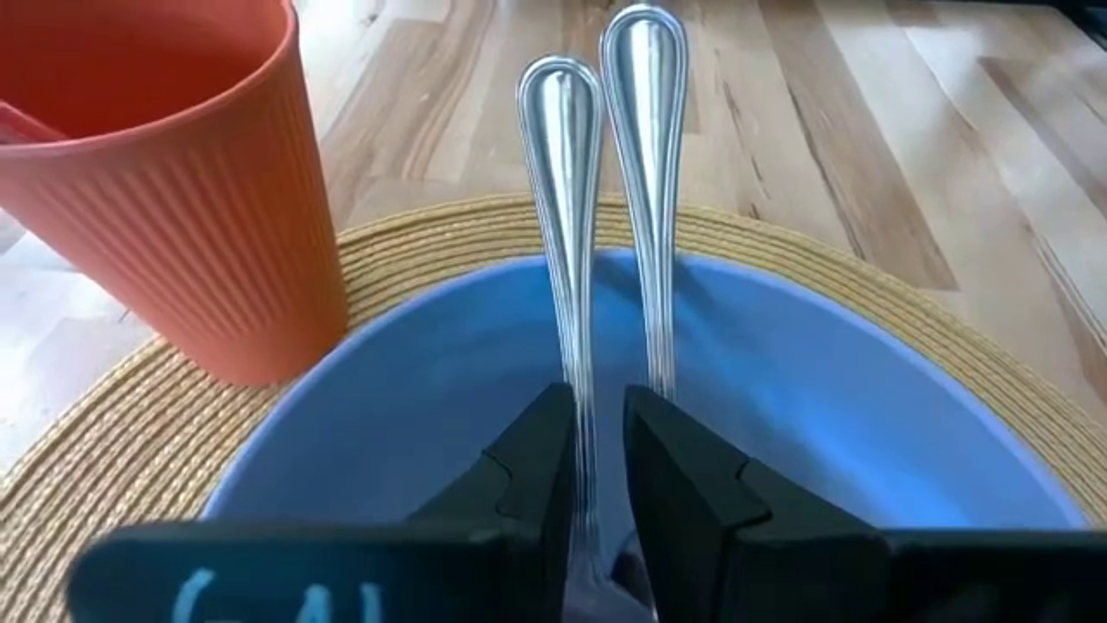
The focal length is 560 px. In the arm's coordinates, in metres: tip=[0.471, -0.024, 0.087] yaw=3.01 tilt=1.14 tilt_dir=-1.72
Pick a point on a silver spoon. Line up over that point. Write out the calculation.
Silver spoon: at (559, 96)
Going straight down, the gripper lands at: (582, 568)
Gap right in the picture ≈ -0.011 m
Gap up in the picture ≈ 0.033 m
Picture right, in the arm's axes = (cos(yaw), sin(yaw)) = (cos(3.01), sin(3.01)) = (-0.991, 0.131)
Picture up, in the arm's axes = (-sin(yaw), cos(yaw)) = (-0.131, -0.991)
Move = gap right × picture right + gap up × picture up = -0.011 × (-0.991, 0.131) + 0.033 × (-0.131, -0.991) = (0.007, -0.034) m
Target = tip + move = (0.471, -0.024) + (0.007, -0.034) = (0.478, -0.058) m
Distance to move = √(0.007² + (-0.034)²) = 0.035 m
Lined up before the move (within 0.02 m)? 0.035 ≥ 0.02, so no
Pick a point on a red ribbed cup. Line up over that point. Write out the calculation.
Red ribbed cup: at (175, 199)
Going straight down, the gripper lands at: (582, 568)
Gap right in the picture ≈ -0.096 m
Gap up in the picture ≈ 0.041 m
Picture right, in the arm's axes = (cos(yaw), sin(yaw)) = (cos(3.01), sin(3.01)) = (-0.991, 0.131)
Picture up, in the arm's axes = (-sin(yaw), cos(yaw)) = (-0.131, -0.991)
Move = gap right × picture right + gap up × picture up = -0.096 × (-0.991, 0.131) + 0.041 × (-0.131, -0.991) = (0.090, -0.053) m
Target = tip + move = (0.471, -0.024) + (0.090, -0.053) = (0.561, -0.077) m
Distance to move = √(0.090² + (-0.053)²) = 0.104 m
Lined up before the move (within 0.02 m)? 0.104 ≥ 0.02, so no
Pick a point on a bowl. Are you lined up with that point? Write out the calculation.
Bowl: at (813, 390)
Going straight down, the gripper lands at: (582, 568)
Gap right in the picture ≈ 0.053 m
Gap up in the picture ≈ 0.020 m
Picture right, in the arm's axes = (cos(yaw), sin(yaw)) = (cos(3.01), sin(3.01)) = (-0.991, 0.131)
Picture up, in the arm's axes = (-sin(yaw), cos(yaw)) = (-0.131, -0.991)
Move = gap right × picture right + gap up × picture up = 0.053 × (-0.991, 0.131) + 0.020 × (-0.131, -0.991) = (-0.055, -0.013) m
Target = tip + move = (0.471, -0.024) + (-0.055, -0.013) = (0.416, -0.037) m
Distance to move = √((-0.055)² + (-0.013)²) = 0.057 m
Lined up (within 0.02 m)? 0.057 ≥ 0.02, so no
